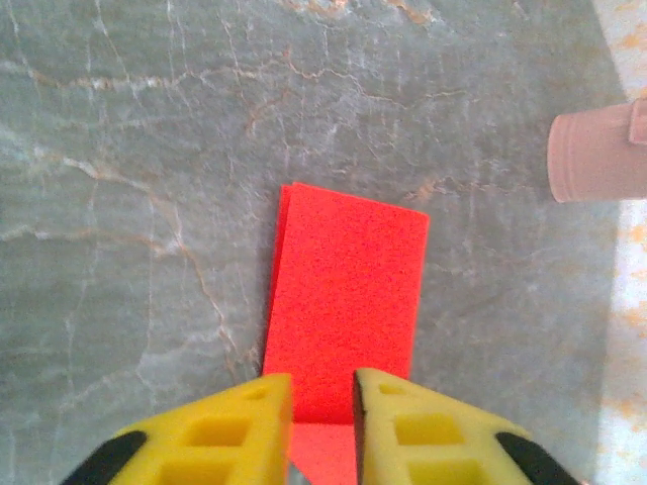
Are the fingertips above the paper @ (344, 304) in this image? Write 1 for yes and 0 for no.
0

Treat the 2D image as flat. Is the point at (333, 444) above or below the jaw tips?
below

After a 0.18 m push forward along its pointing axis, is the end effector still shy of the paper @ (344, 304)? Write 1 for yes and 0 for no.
0

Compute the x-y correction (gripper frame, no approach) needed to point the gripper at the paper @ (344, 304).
right: 0.009 m / down: 0.031 m

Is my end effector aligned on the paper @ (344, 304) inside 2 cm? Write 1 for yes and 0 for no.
0

